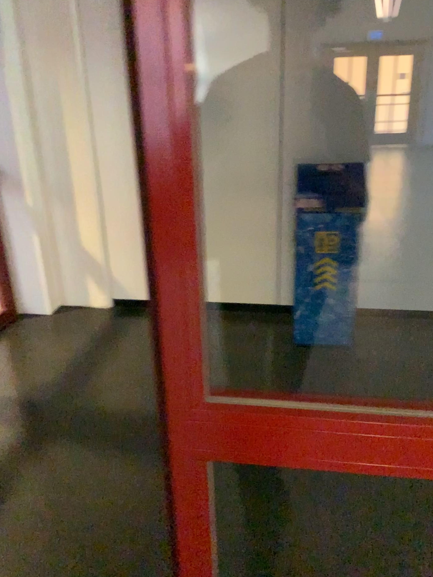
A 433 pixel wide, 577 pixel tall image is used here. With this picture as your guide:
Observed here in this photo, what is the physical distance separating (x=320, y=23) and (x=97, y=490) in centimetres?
265

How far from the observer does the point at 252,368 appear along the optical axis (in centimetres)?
288

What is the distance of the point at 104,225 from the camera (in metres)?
3.57

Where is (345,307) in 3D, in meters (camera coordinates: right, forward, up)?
(0.77, 2.99, -0.11)

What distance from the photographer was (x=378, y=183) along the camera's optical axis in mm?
3155

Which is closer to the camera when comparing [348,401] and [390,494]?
[348,401]

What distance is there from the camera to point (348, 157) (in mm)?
1400

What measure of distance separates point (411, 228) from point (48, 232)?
2489 millimetres

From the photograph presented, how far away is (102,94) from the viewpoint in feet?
10.6

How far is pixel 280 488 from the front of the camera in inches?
80.4

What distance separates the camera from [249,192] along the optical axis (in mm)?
1554

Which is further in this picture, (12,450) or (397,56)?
(397,56)

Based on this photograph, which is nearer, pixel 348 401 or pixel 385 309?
pixel 348 401

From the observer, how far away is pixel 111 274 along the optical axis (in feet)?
12.1

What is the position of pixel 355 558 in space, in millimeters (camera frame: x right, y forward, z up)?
(480, 1745, -933)

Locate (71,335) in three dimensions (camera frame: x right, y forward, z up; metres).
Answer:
(-0.97, 3.37, -0.32)

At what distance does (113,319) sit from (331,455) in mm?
3008

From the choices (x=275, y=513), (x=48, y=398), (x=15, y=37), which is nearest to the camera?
(x=275, y=513)

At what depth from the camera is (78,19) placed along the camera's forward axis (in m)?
3.06

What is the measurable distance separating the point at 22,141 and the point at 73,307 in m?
1.25

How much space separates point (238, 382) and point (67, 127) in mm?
2028

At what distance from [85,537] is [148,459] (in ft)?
1.40

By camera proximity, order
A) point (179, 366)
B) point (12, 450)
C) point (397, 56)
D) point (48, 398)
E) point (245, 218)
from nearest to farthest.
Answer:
1. point (179, 366)
2. point (245, 218)
3. point (12, 450)
4. point (48, 398)
5. point (397, 56)
